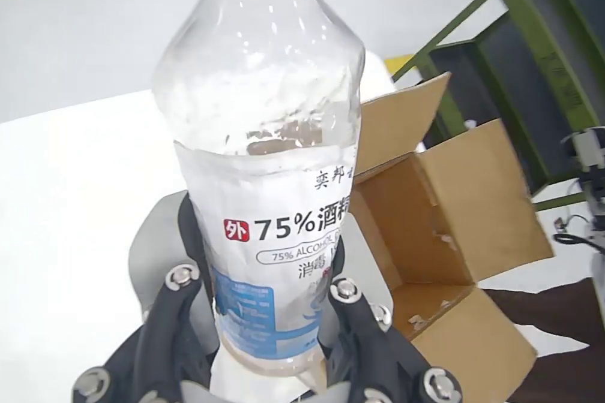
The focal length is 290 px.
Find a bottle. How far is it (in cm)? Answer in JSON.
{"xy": [255, 86], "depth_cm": 6.6}
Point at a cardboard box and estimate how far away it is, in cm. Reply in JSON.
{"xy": [445, 217], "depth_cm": 44.9}
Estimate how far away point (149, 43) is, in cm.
113.7
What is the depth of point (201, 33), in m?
0.068
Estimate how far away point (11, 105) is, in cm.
93.7
